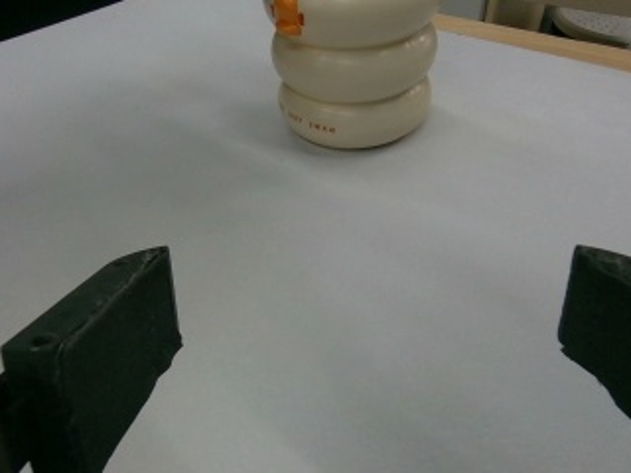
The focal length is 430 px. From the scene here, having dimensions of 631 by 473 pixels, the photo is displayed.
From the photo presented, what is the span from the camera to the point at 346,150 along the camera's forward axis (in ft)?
0.914

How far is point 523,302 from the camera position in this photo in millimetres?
187

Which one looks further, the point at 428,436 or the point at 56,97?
the point at 56,97

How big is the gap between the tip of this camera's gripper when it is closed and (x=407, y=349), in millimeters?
80

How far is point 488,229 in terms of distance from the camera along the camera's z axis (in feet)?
0.720

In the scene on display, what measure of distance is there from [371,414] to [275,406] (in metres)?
0.037

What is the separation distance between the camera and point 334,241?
223 mm

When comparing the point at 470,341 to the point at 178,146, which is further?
the point at 178,146

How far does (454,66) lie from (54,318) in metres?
0.362

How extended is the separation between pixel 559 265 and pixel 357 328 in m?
0.102

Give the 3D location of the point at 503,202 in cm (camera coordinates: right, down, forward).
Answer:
(10.4, -1.9, 23.3)

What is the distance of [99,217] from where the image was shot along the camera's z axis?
0.252 m

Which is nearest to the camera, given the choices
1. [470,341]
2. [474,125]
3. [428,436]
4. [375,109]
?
[428,436]

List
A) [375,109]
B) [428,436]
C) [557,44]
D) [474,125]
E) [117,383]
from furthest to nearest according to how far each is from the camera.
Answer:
1. [557,44]
2. [474,125]
3. [375,109]
4. [428,436]
5. [117,383]

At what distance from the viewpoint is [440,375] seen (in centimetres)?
16.7

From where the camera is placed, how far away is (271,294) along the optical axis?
0.202 metres

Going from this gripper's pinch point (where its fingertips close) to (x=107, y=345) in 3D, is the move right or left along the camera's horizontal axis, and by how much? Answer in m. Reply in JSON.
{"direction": "left", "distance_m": 0.045}

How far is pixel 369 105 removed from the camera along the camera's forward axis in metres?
0.253

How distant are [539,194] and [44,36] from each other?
1.726 ft

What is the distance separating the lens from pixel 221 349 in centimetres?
18.4

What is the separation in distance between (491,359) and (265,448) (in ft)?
0.309

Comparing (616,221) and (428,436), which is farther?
(616,221)

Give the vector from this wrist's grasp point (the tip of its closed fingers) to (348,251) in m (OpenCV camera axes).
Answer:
(0.004, 0.001, 0.105)

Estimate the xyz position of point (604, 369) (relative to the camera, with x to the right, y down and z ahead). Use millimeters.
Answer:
(55, 26, 80)

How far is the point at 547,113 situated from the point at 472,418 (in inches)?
9.09

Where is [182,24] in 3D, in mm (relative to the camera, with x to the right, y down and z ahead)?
(-145, -231, 470)

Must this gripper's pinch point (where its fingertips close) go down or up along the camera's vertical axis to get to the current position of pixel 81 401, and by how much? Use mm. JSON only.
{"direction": "down", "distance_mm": 17}
